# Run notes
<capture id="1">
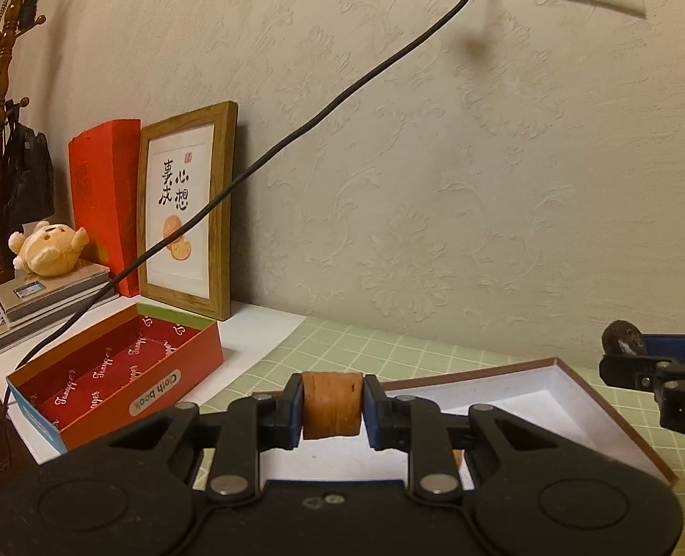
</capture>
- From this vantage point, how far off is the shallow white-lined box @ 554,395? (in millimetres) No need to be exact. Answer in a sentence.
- The depth of the shallow white-lined box @ 554,395 is 336 mm.
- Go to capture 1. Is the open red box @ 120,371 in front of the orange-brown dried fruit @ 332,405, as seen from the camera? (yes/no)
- no
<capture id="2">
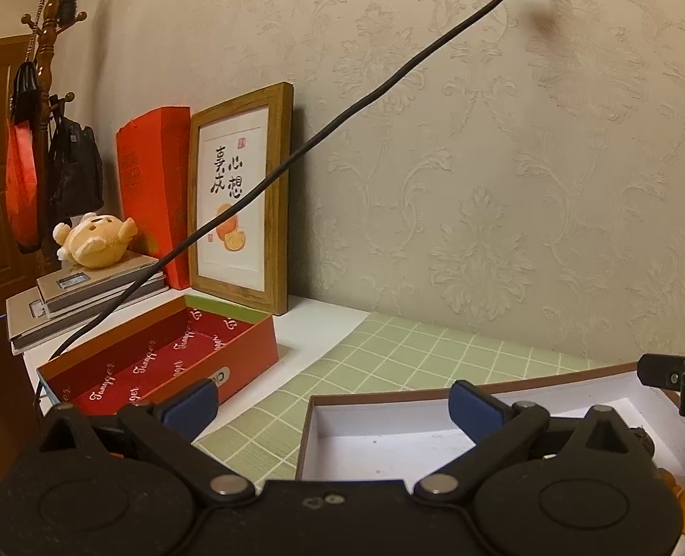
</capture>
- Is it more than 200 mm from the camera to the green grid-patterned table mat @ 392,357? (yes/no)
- yes
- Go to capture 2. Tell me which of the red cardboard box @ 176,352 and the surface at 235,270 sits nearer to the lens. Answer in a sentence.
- Checking the red cardboard box @ 176,352 against the surface at 235,270, the one with less depth is the red cardboard box @ 176,352.
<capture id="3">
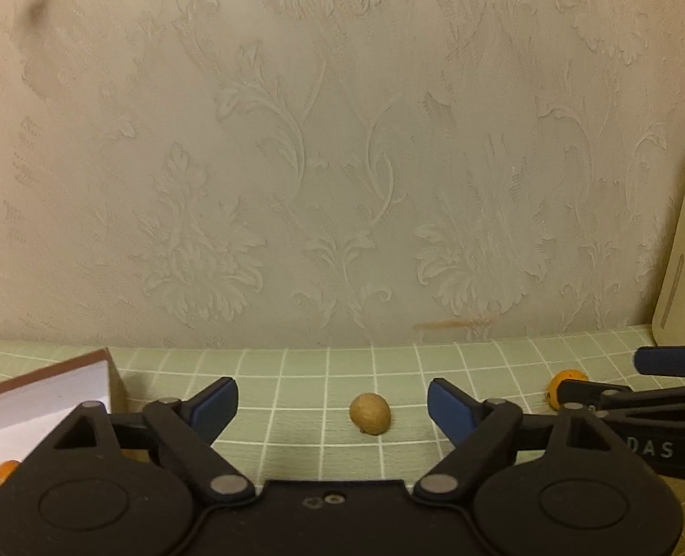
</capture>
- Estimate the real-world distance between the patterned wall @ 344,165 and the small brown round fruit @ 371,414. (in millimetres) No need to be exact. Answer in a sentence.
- In the real scene, the patterned wall @ 344,165 and the small brown round fruit @ 371,414 are separated by 187 mm, point to point.
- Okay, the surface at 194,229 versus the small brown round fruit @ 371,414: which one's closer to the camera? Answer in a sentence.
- Comparing the surface at 194,229 and the small brown round fruit @ 371,414, the smaller distance from the camera belongs to the small brown round fruit @ 371,414.
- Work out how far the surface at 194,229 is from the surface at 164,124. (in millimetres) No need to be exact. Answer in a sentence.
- The distance separating the surface at 194,229 and the surface at 164,124 is roughly 99 mm.
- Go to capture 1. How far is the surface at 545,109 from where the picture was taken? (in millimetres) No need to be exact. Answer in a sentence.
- The surface at 545,109 lies at roughly 345 mm from the camera.
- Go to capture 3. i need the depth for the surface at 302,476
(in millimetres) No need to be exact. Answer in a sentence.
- The distance between the lens and the surface at 302,476 is 185 mm.
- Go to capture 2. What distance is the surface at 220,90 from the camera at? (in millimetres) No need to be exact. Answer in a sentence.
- Judging by eye, the surface at 220,90 is 582 mm from the camera.
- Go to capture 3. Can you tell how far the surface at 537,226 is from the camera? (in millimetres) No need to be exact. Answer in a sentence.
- The surface at 537,226 has a depth from the camera of 291 mm.
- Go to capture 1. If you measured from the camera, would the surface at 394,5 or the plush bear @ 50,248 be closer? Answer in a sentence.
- Between the surface at 394,5 and the plush bear @ 50,248, the one closer to the camera is the surface at 394,5.
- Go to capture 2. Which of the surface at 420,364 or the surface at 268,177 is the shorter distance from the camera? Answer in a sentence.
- Comparing how far the surface at 420,364 and the surface at 268,177 are from the camera, the nearer is the surface at 268,177.
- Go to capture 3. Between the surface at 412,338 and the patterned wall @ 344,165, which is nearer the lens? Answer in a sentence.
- Between the surface at 412,338 and the patterned wall @ 344,165, the nearer to the camera turns out to be the patterned wall @ 344,165.
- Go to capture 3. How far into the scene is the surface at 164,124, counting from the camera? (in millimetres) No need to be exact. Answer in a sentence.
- The range from the camera to the surface at 164,124 is 258 mm.
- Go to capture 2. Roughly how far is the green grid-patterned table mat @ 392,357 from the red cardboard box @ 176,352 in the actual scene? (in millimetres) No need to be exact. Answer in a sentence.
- The distance from the green grid-patterned table mat @ 392,357 to the red cardboard box @ 176,352 is 277 mm.
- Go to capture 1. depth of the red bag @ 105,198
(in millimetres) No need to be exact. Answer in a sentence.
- The red bag @ 105,198 sits 596 mm from the camera.
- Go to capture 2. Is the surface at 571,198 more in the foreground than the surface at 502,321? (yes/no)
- yes
